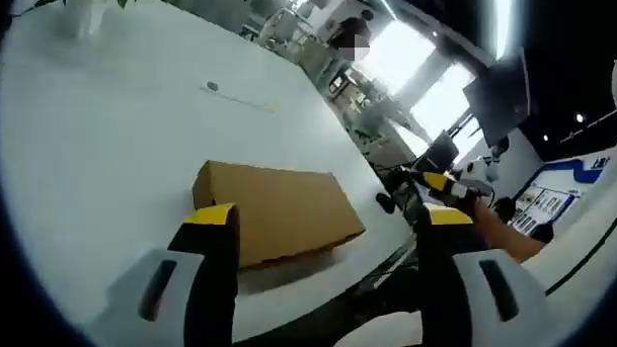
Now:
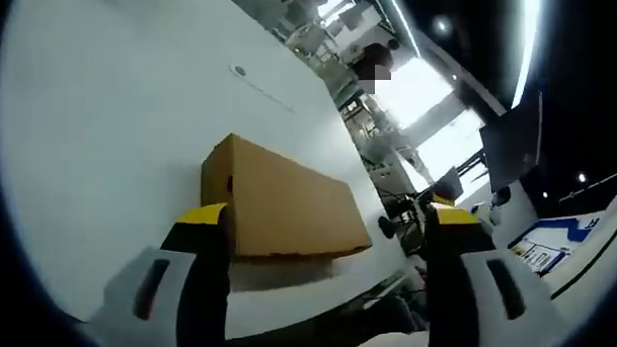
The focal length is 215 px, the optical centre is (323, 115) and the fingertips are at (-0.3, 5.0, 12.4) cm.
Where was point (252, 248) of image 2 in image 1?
[245, 260]
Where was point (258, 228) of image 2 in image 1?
[250, 239]
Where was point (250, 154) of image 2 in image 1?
[228, 175]
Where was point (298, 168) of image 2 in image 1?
[277, 174]
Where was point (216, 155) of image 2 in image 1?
[200, 180]
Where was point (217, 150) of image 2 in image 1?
[200, 175]
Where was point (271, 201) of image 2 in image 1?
[254, 215]
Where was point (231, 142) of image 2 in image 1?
[209, 168]
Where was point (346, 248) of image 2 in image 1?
[338, 238]
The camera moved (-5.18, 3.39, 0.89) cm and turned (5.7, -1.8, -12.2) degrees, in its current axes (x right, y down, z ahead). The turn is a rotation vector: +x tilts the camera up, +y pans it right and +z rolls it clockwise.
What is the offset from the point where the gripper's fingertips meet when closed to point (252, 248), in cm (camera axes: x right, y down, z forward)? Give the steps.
Same point in image 1: (245, 260)
Lens distortion: too large to triangulate
Estimated depth ≈ 17.5 cm
Right of the camera ≈ -7.1 cm
Down from the camera ≈ 13.3 cm
From the fingertips = (right, down, depth) − fingertips = (-7.1, 13.3, 17.5) − (-0.3, 5.0, 12.4) = (-6.8, 8.3, 5.1) cm
Is that point where the fingertips would close? no
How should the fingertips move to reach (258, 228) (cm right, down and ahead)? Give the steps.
Same point in image 1: (250, 239)
Lens distortion: too large to triangulate
Estimated depth ≈ 20.1 cm
Right of the camera ≈ -7.0 cm
Down from the camera ≈ 12.2 cm
From the fingertips = (right, down, depth) − fingertips = (-7.0, 12.2, 20.1) − (-0.3, 5.0, 12.4) = (-6.7, 7.2, 7.7) cm
Is that point where the fingertips would close? no
